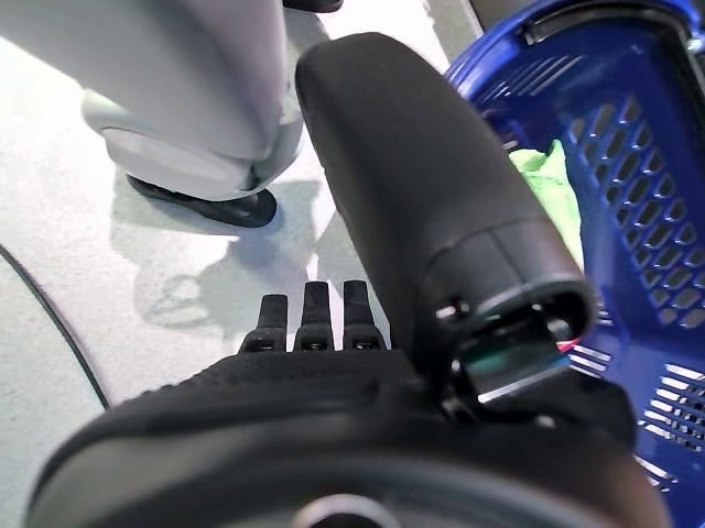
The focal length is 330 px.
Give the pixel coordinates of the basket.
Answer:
(616, 133)

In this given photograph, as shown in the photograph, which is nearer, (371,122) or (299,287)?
(371,122)

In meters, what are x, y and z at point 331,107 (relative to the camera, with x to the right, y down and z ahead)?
(-0.004, -0.035, 0.077)

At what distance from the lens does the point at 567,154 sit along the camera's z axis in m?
0.362

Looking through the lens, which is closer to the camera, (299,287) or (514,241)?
(514,241)

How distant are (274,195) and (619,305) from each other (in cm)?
48.0

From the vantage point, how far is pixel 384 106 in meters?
0.071

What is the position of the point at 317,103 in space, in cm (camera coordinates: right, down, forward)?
(-0.8, -3.8, 8.1)

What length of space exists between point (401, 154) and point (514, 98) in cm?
32.8

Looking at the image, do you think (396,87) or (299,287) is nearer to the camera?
(396,87)

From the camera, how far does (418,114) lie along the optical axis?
0.068 m

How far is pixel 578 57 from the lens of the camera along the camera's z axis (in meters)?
0.272

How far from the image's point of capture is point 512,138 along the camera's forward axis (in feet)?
1.242

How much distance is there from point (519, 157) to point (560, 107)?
5.8 centimetres

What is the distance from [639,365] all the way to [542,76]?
35.7 centimetres

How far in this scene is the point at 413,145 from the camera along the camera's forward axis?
6.4 centimetres

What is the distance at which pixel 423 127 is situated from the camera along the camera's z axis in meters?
0.066

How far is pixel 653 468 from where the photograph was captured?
12.71 inches
